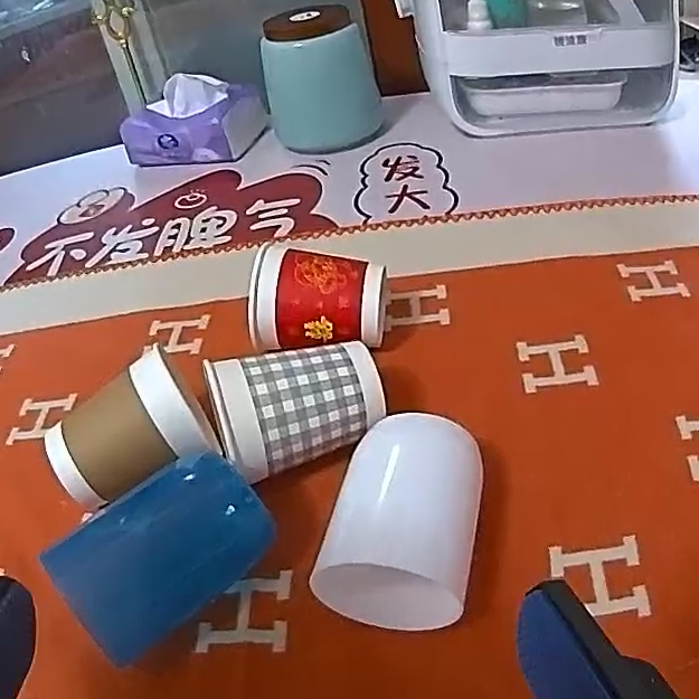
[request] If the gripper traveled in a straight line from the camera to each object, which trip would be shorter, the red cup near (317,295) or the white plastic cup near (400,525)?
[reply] the white plastic cup
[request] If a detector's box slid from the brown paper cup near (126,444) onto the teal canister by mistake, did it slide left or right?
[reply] right
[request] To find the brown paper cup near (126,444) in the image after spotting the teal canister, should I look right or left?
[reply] left
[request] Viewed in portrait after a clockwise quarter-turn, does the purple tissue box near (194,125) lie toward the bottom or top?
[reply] top
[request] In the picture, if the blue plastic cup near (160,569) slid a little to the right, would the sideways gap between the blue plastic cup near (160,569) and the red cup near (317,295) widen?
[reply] no
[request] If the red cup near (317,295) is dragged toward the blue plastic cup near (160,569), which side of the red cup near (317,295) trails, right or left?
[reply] right
